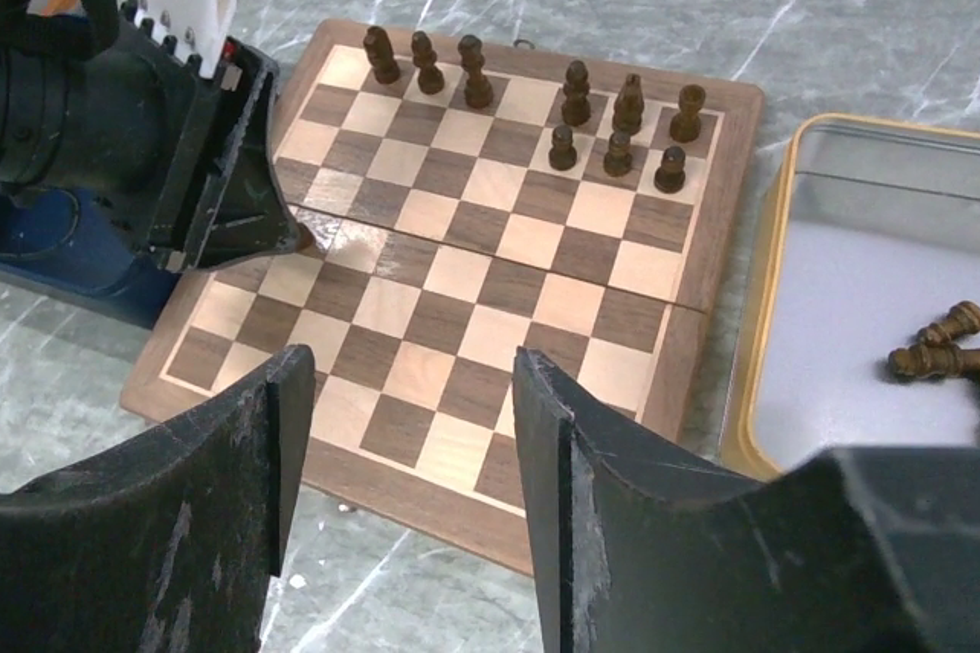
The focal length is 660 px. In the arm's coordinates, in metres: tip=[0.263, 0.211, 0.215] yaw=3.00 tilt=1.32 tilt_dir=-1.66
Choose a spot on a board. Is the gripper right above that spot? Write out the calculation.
Board: at (481, 252)
Spot straight below the gripper: (506, 496)
Offset right in the image ≈ -0.006 m
Offset up in the image ≈ 0.124 m
Image right, in the arm's axes = (cos(yaw), sin(yaw)) = (cos(3.00), sin(3.00)) = (-0.990, 0.141)
Image up, in the arm's axes = (-sin(yaw), cos(yaw)) = (-0.141, -0.990)
Move = offset right × image right + offset up × image up = -0.006 × (-0.990, 0.141) + 0.124 × (-0.141, -0.990) = (-0.012, -0.124) m
Target = tip + move = (0.263, 0.211) + (-0.012, -0.124) = (0.251, 0.087) m
Length of the move = √((-0.012)² + (-0.124)²) = 0.125 m
Lined up (within 0.02 m)? 0.125 ≥ 0.02, so no
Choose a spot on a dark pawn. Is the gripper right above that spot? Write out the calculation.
Dark pawn: at (423, 51)
Spot straight below the gripper: (506, 496)
Offset right in the image ≈ -0.031 m
Offset up in the image ≈ 0.241 m
Image right, in the arm's axes = (cos(yaw), sin(yaw)) = (cos(3.00), sin(3.00)) = (-0.990, 0.141)
Image up, in the arm's axes = (-sin(yaw), cos(yaw)) = (-0.141, -0.990)
Move = offset right × image right + offset up × image up = -0.031 × (-0.990, 0.141) + 0.241 × (-0.141, -0.990) = (-0.003, -0.243) m
Target = tip + move = (0.263, 0.211) + (-0.003, -0.243) = (0.260, -0.032) m
Length of the move = √((-0.003)² + (-0.243)²) = 0.243 m
Lined up (within 0.02 m)? 0.243 ≥ 0.02, so no
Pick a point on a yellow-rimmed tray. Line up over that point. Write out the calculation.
Yellow-rimmed tray: at (918, 217)
Spot straight below the gripper: (506, 496)
Offset right in the image ≈ 0.225 m
Offset up in the image ≈ 0.135 m
Image right, in the arm's axes = (cos(yaw), sin(yaw)) = (cos(3.00), sin(3.00)) = (-0.990, 0.141)
Image up, in the arm's axes = (-sin(yaw), cos(yaw)) = (-0.141, -0.990)
Move = offset right × image right + offset up × image up = 0.225 × (-0.990, 0.141) + 0.135 × (-0.141, -0.990) = (-0.242, -0.102) m
Target = tip + move = (0.263, 0.211) + (-0.242, -0.102) = (0.021, 0.109) m
Length of the move = √((-0.242)² + (-0.102)²) = 0.263 m
Lined up before the move (within 0.02 m)? 0.263 ≥ 0.02, so no
